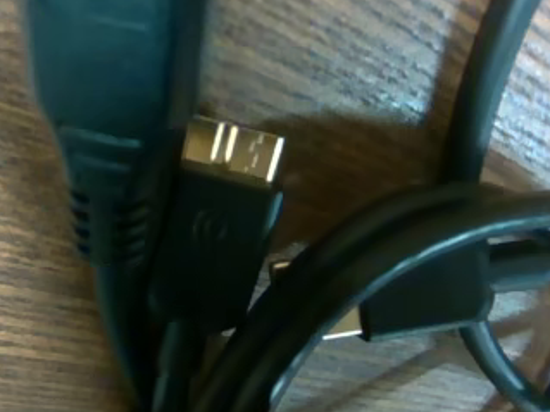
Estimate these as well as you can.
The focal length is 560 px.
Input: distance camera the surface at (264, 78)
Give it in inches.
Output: 3.0 inches.
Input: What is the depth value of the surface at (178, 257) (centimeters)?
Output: 6.9 centimeters.
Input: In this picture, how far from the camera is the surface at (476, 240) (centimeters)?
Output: 7.9 centimeters.
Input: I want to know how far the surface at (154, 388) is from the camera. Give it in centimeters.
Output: 7.6 centimeters.
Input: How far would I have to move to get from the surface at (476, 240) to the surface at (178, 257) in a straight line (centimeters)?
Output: 4.0 centimeters.
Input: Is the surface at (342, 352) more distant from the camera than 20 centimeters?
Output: No.
